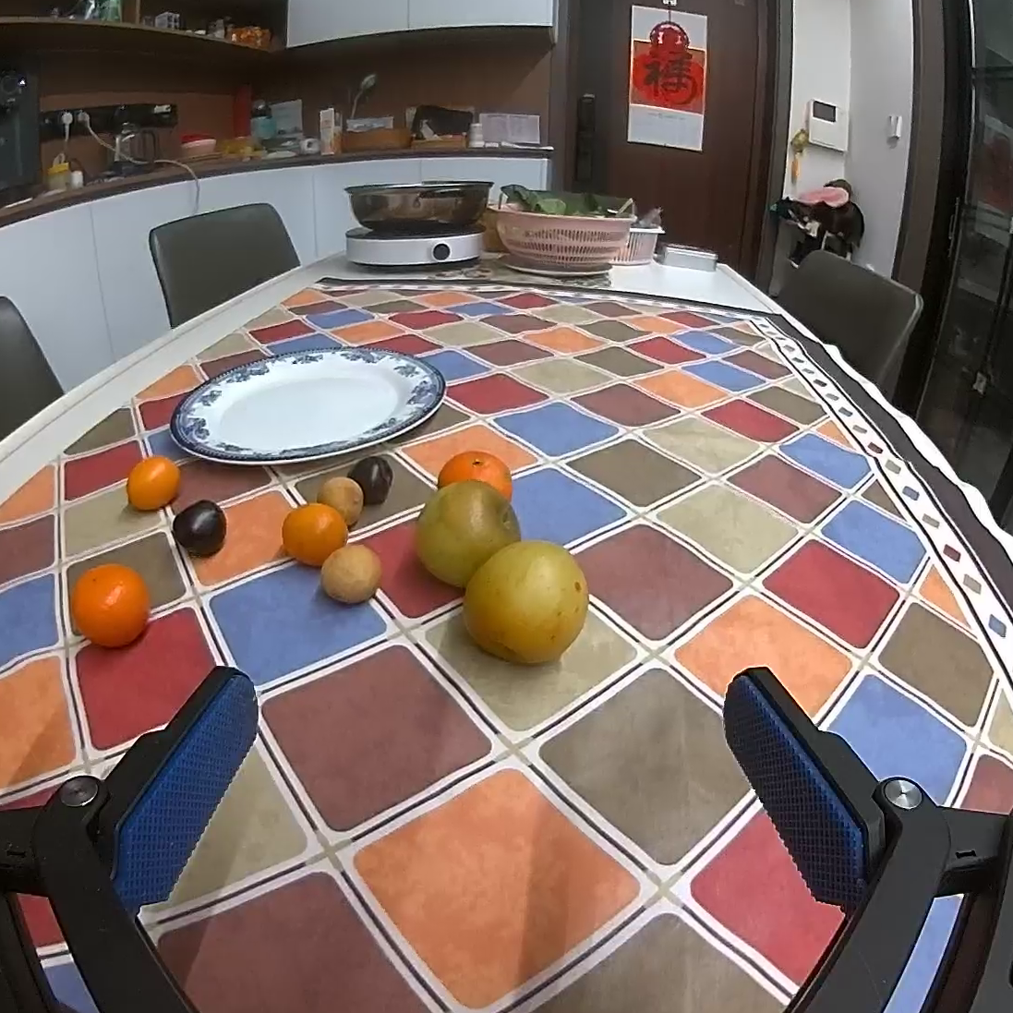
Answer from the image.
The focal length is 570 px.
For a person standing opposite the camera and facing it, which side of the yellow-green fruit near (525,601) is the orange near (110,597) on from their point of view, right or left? right
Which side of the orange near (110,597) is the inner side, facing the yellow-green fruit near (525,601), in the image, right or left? right
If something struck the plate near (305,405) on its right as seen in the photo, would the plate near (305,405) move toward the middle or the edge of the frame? the edge
